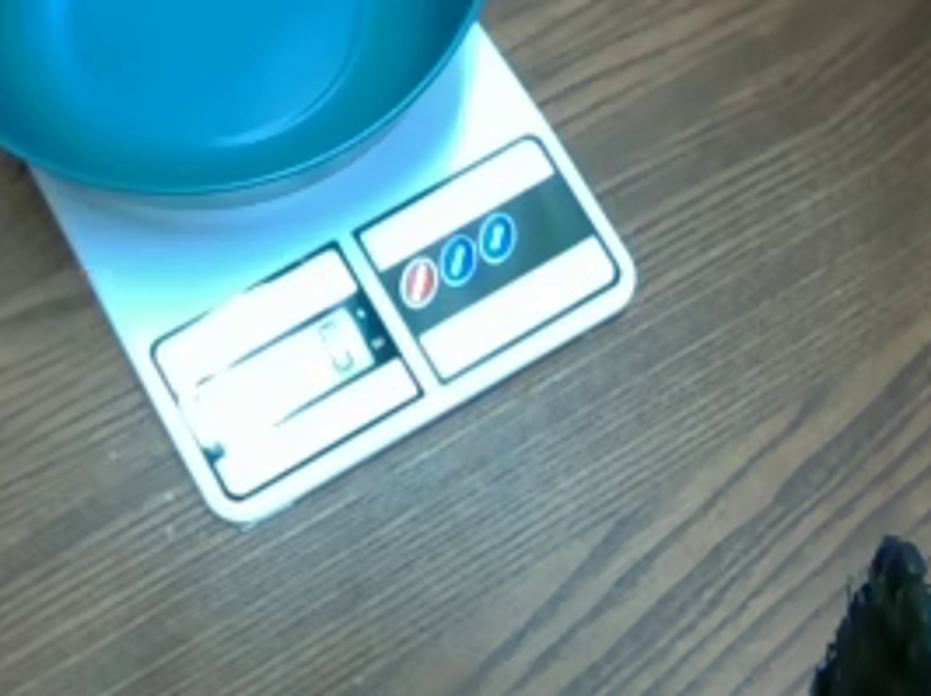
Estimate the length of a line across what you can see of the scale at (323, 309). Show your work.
Physical size ≈ 15.1 cm
Opposite edges: (131, 357), (551, 132)
Size in the image = √((551 - 131)² + (357 - 132)²) = 476 px
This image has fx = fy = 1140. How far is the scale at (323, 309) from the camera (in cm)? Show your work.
Depth = focal length × physical size / size in the image = 1140 × 15.1 / 476 = 36.2 cm
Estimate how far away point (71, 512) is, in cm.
35.6
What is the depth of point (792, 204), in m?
0.376
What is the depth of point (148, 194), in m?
0.286
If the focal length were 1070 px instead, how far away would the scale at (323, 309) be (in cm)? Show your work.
Depth = focal length × physical size / size in the image = 1070 × 15.1 / 476 = 33.9 cm
